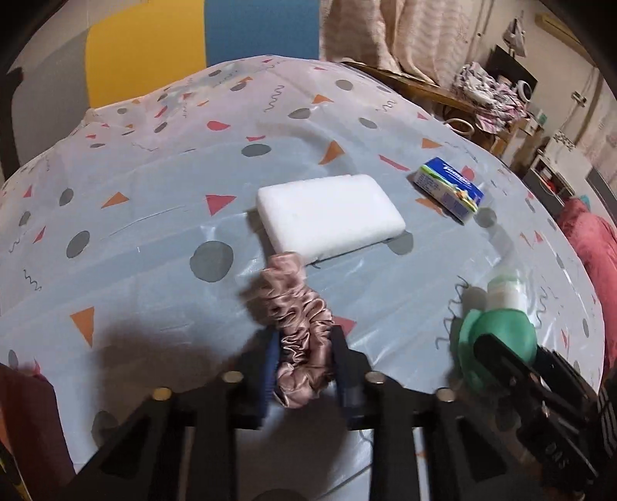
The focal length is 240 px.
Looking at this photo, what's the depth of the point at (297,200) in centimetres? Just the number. 14.8
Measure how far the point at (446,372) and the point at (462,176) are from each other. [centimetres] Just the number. 20.9
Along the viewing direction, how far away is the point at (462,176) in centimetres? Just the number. 20.7
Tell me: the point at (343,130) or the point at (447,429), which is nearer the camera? point at (447,429)
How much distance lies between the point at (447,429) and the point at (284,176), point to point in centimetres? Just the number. 20.9
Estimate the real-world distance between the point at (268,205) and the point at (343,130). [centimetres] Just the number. 18.1
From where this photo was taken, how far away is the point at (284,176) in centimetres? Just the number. 20.1
